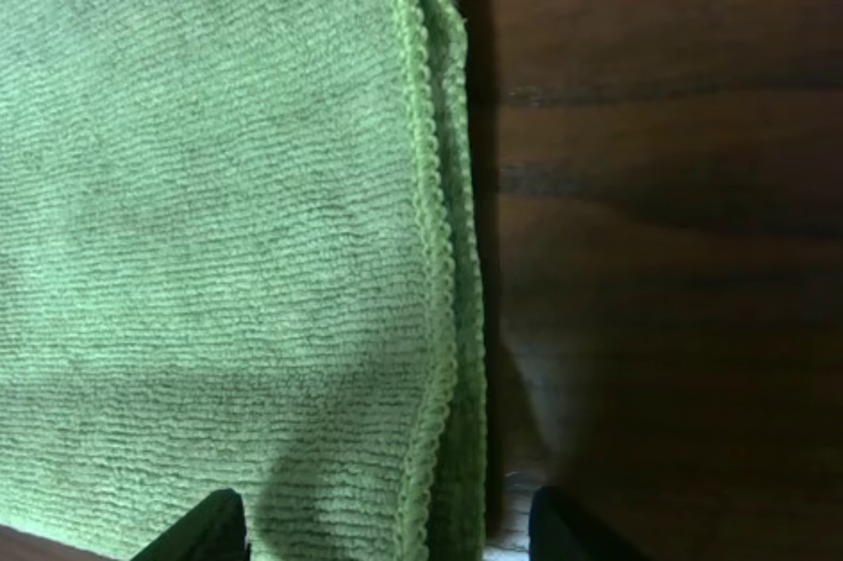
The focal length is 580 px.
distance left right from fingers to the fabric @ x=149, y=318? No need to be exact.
0.05 metres left
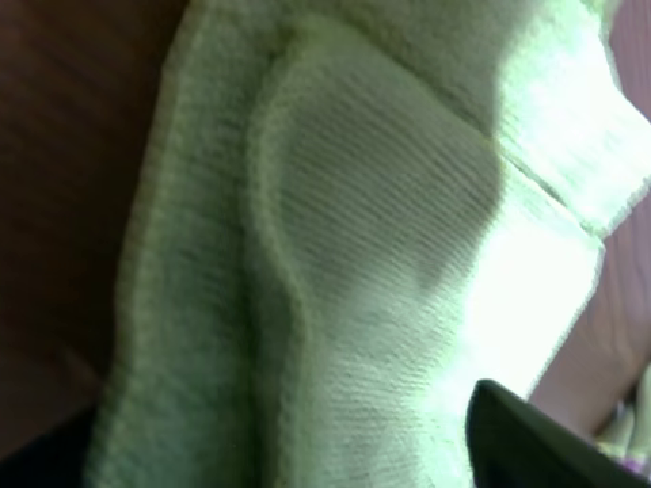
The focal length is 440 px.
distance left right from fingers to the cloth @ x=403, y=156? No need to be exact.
0.02 metres right
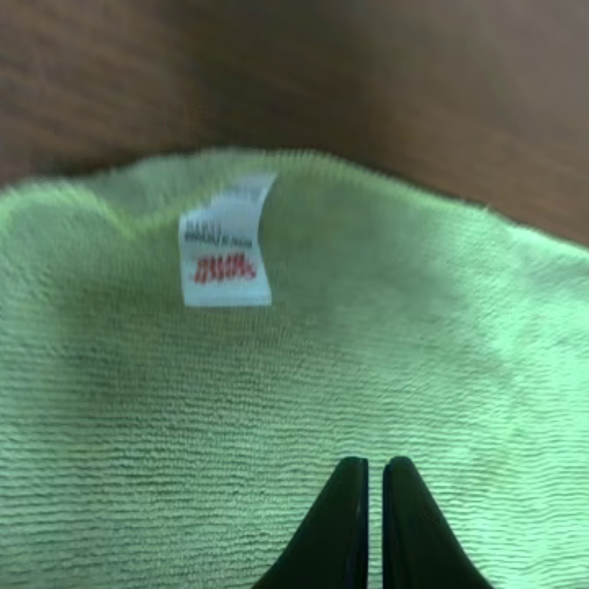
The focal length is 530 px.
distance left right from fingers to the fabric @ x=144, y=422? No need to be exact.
0.05 metres left
